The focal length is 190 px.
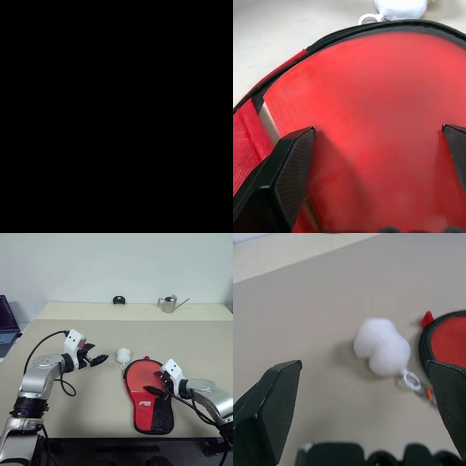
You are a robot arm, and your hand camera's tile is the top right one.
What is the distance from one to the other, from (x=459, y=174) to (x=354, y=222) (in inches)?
2.00

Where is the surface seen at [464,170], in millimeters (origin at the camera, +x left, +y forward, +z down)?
(-49, 78, 23)

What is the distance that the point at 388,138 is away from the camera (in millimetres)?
100

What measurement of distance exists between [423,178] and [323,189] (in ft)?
0.156

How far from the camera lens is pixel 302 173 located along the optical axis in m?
0.079

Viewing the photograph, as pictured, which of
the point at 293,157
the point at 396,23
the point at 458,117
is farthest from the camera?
the point at 396,23

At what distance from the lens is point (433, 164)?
0.093m

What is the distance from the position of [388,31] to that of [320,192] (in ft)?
0.400

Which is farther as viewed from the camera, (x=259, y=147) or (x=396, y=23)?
(x=396, y=23)

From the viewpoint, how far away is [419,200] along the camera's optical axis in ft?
0.280

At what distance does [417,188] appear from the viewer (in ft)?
0.289

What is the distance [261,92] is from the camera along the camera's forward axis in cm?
12.1

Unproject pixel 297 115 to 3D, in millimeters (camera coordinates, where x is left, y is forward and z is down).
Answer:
(29, 109, 0)

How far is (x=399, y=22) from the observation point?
0.147m

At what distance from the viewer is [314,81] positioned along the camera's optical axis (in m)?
0.119

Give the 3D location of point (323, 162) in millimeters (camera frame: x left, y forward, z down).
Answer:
(13, 96, 23)

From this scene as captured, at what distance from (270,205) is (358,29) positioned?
0.134 m

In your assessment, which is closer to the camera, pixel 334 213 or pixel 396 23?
pixel 334 213

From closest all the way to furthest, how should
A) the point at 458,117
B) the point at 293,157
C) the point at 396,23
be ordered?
the point at 293,157 < the point at 458,117 < the point at 396,23

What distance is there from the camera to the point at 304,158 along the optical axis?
82 millimetres

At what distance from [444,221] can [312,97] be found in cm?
9.1

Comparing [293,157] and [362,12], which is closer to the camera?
[293,157]

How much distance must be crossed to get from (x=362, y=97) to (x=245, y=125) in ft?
0.229
